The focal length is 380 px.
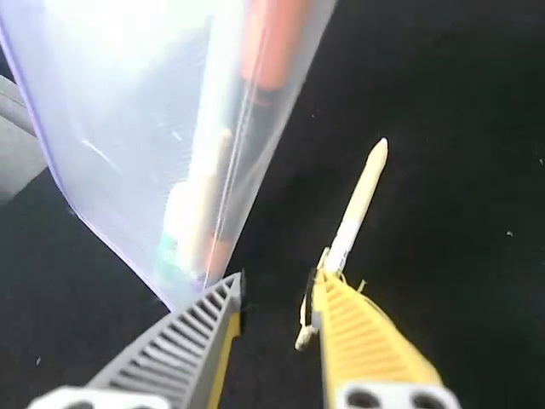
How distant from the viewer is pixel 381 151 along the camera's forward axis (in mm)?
286

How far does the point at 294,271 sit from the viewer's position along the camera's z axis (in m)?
0.261

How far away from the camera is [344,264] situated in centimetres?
24.4

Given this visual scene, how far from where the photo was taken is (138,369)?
9.1 centimetres

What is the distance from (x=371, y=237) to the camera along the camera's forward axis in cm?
24.6

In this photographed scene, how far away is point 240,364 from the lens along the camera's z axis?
240 mm

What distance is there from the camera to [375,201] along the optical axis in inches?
10.35

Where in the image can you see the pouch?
(183, 128)

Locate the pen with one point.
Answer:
(359, 200)
